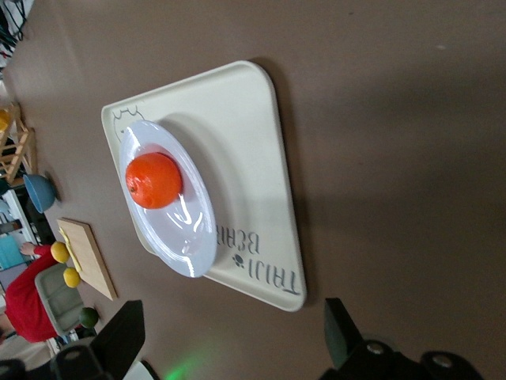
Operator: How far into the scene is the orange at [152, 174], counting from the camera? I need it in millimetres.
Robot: 377
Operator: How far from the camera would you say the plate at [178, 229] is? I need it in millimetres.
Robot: 481
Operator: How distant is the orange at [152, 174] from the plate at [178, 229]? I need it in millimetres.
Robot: 133
